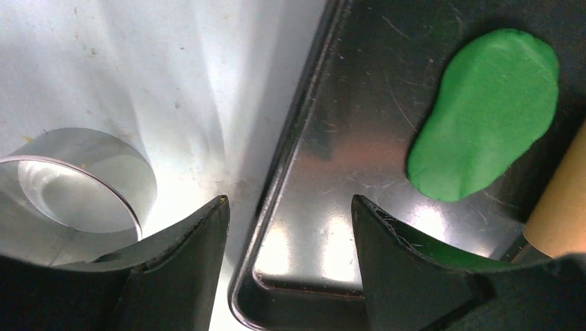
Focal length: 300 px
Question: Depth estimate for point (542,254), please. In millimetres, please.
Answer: It's 235mm away.

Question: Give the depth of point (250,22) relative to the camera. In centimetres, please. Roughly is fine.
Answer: Somewhere near 13cm.

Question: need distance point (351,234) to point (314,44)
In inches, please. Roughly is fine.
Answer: Looks like 5in.

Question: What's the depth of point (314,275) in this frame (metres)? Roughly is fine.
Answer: Roughly 0.22m.

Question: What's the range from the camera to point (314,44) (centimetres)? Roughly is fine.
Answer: Depth: 14cm.

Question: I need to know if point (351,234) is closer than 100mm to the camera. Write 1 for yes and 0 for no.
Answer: 0

